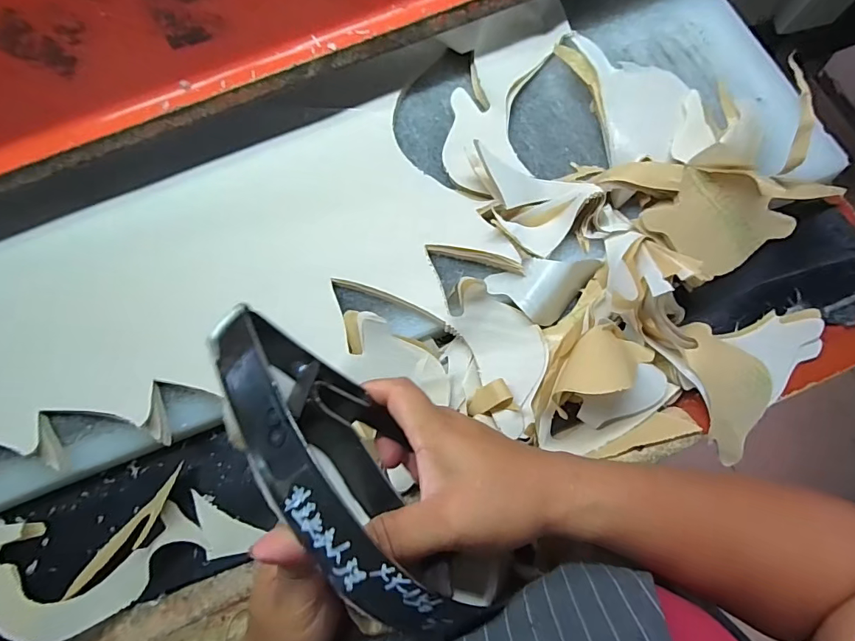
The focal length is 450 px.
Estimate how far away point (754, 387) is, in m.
0.44
